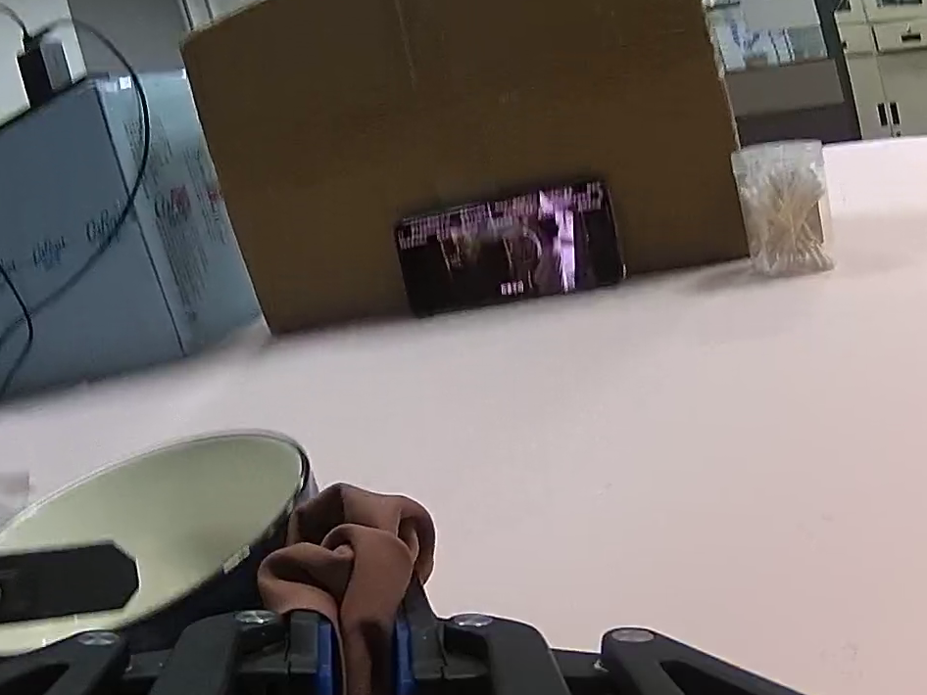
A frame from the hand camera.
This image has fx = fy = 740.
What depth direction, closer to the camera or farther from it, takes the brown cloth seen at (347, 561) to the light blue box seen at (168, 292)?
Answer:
farther
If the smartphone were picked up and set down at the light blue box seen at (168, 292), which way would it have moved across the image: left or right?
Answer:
left
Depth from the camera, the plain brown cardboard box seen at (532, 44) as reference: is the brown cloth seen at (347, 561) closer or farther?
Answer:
closer
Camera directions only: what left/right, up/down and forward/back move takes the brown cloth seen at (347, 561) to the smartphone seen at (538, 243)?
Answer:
0.130 metres right, 0.145 metres up, 0.383 metres forward
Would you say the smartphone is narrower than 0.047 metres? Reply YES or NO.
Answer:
NO
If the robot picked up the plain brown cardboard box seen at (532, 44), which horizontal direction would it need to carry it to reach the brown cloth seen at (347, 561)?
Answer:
left
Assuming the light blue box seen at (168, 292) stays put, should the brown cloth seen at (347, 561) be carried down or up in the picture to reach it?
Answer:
up
